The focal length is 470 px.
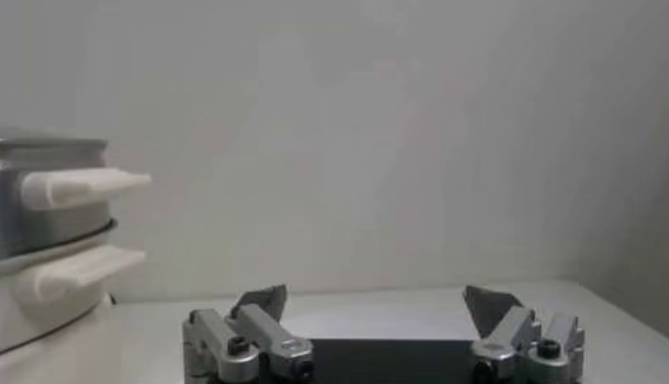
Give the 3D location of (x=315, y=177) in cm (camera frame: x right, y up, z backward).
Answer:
(-2.5, 2.0, -63.9)

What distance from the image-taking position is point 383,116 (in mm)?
623

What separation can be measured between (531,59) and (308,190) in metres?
0.344

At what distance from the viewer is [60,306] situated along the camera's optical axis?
1.063ft

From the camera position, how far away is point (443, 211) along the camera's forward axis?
0.634m

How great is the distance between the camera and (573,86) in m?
0.603

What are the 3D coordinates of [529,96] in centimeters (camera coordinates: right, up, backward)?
(26.0, 12.7, -60.8)

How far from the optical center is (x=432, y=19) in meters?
0.602

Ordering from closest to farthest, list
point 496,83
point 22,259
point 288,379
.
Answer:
point 288,379, point 22,259, point 496,83

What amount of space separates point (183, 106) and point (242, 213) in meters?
0.165

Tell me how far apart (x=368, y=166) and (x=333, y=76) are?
128 mm

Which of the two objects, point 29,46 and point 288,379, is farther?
point 29,46

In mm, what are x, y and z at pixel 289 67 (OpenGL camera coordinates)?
(-59, 165, -623)

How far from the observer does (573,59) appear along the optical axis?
598 mm

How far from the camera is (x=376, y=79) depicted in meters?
0.617

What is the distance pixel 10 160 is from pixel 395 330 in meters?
0.382

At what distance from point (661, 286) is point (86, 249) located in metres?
0.704

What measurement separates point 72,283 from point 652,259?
69.1cm

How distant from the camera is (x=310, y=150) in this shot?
635 millimetres

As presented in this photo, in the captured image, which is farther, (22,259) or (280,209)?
(280,209)

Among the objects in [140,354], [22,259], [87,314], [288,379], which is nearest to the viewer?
[288,379]

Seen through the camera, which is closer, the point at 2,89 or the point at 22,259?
the point at 22,259

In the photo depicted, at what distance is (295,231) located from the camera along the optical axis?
649mm
